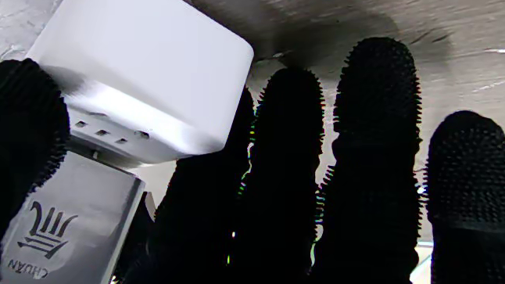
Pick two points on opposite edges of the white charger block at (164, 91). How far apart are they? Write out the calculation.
Actual size ≈ 4.3 cm
Edges: (51, 18), (228, 132)
Apparent size = √((228 − 51)² + (132 − 18)²) = 211 px
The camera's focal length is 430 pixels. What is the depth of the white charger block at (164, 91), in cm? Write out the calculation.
Distance = focal length × actual size / apparent size = 430 × 4.3 / 211 = 8.8 cm
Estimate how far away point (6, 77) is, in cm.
7.5
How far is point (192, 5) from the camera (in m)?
0.103
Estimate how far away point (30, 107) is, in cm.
7.5
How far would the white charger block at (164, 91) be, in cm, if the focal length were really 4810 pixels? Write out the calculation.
Distance = focal length × actual size / apparent size = 4810 × 4.3 / 211 = 98.0 cm
